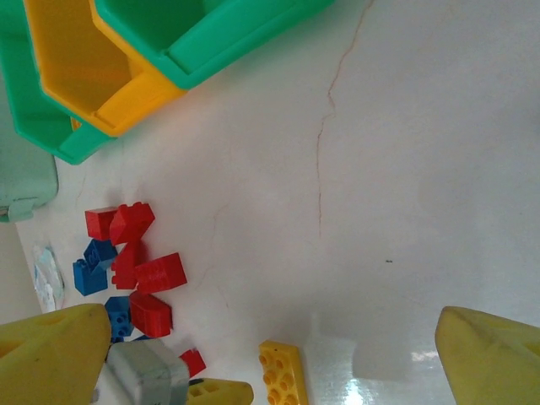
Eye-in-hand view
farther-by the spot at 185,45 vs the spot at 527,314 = 5.1 cm
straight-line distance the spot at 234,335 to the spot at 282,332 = 6.0 cm
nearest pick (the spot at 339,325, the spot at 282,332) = the spot at 339,325
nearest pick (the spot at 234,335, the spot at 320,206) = the spot at 320,206
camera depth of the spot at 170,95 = 23.8 cm
